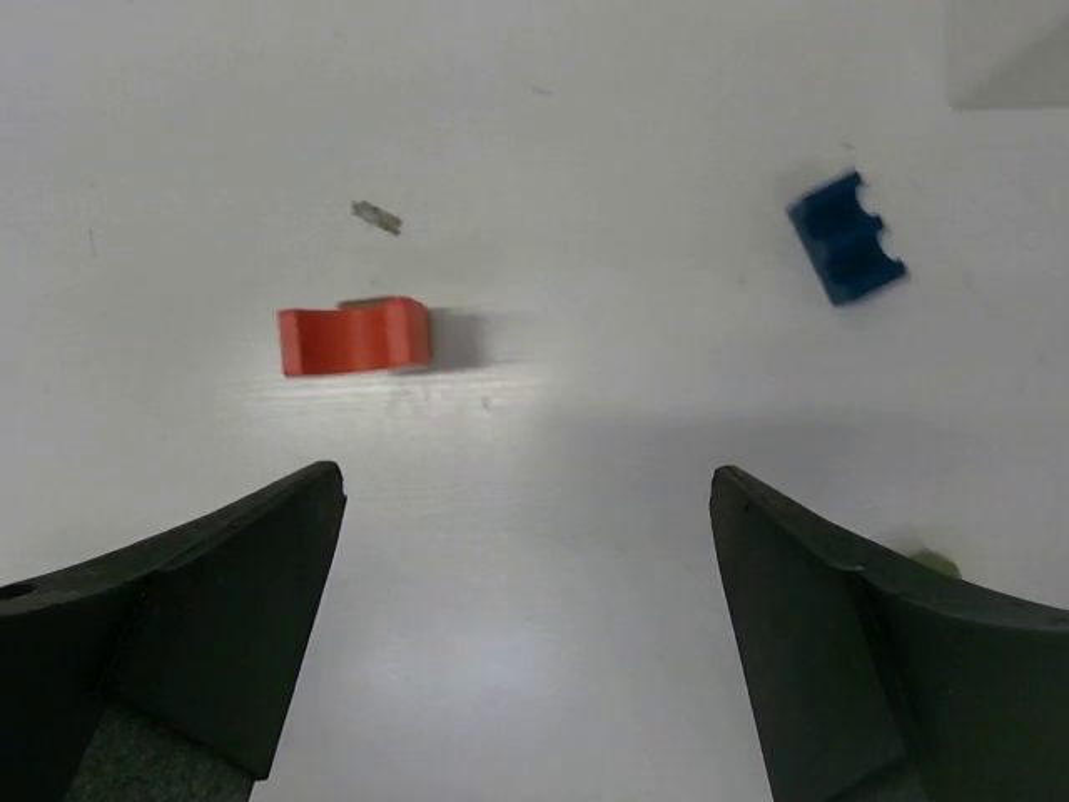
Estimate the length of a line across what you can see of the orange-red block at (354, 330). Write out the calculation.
Actual size ≈ 3.0 cm
Edge pixels: (352, 304), (358, 371)
Apparent size = √((358 - 352)² + (371 - 304)²) = 67 px
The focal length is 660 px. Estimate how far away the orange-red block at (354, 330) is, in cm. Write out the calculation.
Depth = focal length × actual size / apparent size = 660 × 3.0 / 67 = 29.6 cm
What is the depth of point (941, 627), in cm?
6.3
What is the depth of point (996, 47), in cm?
31.1
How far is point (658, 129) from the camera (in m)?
0.355
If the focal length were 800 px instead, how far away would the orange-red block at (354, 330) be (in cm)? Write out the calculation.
Depth = focal length × actual size / apparent size = 800 × 3.0 / 67 = 35.8 cm
